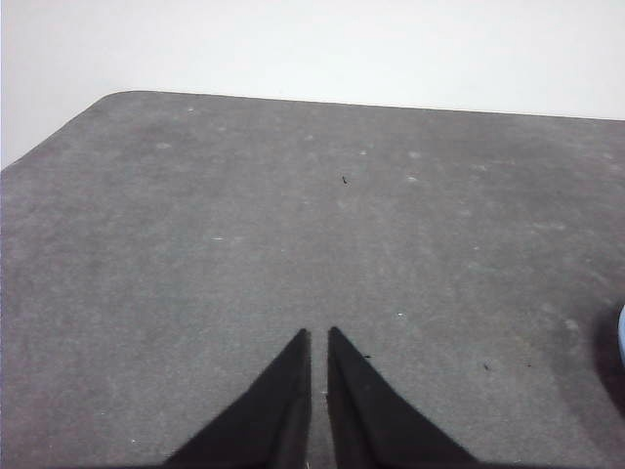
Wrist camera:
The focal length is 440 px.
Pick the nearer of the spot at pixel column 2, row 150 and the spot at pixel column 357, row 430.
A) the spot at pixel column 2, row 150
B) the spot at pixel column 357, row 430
B)
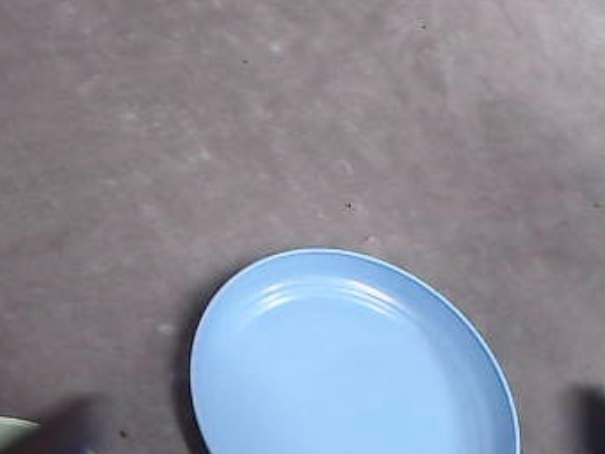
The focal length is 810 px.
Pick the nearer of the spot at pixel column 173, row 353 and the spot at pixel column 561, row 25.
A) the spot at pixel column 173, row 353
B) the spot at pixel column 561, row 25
A)
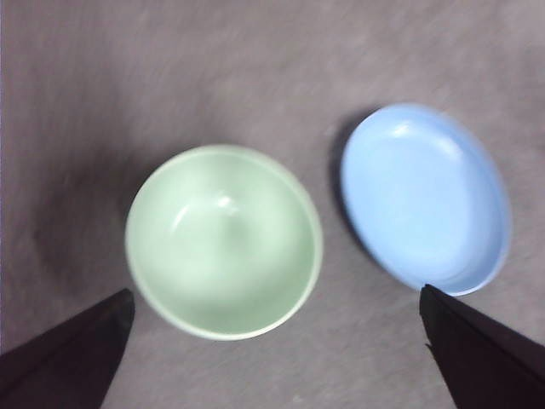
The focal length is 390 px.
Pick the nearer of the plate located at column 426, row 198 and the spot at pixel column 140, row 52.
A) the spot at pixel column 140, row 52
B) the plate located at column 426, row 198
A)
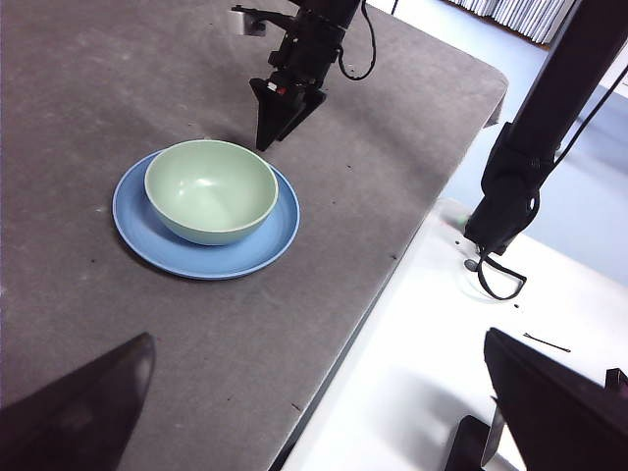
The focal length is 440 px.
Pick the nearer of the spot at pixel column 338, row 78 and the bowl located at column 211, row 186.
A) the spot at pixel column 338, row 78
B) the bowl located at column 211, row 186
B)
